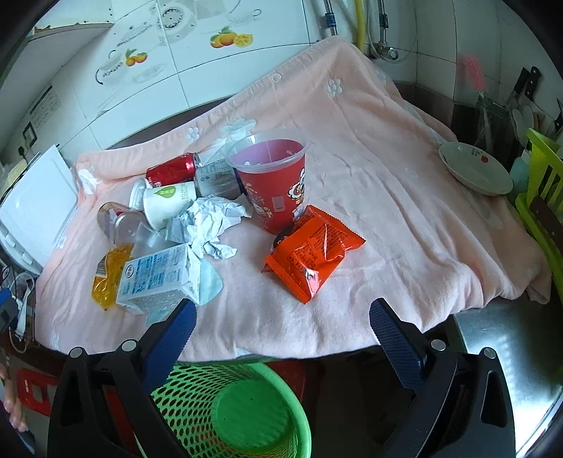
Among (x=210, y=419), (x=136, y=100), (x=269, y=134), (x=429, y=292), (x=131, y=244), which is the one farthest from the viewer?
(x=136, y=100)

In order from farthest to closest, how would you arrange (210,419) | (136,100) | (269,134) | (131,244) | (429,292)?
(136,100), (210,419), (131,244), (269,134), (429,292)

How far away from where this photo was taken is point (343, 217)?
282 mm

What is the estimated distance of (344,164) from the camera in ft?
1.183

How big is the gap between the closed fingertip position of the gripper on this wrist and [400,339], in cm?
7.4

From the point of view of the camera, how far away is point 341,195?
12.26 inches

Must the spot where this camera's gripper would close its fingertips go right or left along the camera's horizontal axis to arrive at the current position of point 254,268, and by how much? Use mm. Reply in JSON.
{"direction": "left", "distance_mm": 32}

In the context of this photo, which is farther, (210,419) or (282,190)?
(210,419)

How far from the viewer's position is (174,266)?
0.720 feet

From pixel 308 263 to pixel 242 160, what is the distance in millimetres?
134

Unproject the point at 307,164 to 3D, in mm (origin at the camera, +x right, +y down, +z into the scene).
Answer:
(48, -138, 378)

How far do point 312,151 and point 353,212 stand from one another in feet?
0.606

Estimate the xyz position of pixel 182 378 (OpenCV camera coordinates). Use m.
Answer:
(-0.172, 0.242, 0.295)

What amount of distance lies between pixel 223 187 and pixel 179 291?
0.543 feet

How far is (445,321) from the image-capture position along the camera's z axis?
0.611ft

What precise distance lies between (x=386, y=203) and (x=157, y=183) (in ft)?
1.318

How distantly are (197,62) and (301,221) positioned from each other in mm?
474

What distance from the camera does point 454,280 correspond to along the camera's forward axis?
175 millimetres

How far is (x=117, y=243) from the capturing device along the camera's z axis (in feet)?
0.871

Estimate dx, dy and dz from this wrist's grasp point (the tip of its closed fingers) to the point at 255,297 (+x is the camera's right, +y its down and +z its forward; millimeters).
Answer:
(-28, 26, 99)

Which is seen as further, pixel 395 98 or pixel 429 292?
pixel 395 98

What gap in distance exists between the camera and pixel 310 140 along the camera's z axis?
43.5cm

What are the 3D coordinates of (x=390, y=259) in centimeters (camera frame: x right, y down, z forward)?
(12.7, 2.3, 23.0)

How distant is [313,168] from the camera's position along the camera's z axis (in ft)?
1.202

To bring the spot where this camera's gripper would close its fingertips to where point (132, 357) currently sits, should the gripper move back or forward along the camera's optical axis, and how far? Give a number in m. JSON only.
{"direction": "back", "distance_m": 0.071}

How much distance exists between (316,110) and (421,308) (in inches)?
17.50

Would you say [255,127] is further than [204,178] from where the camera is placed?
Yes
